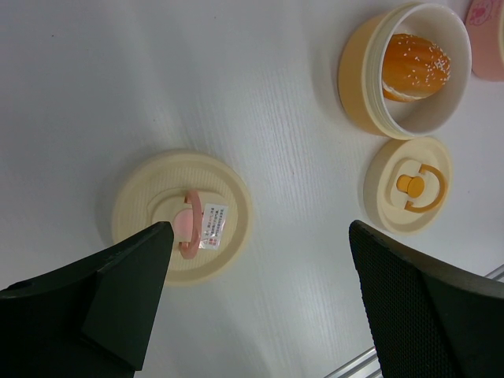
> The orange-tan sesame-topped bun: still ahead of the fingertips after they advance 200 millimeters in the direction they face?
no
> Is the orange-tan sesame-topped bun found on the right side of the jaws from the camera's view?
yes
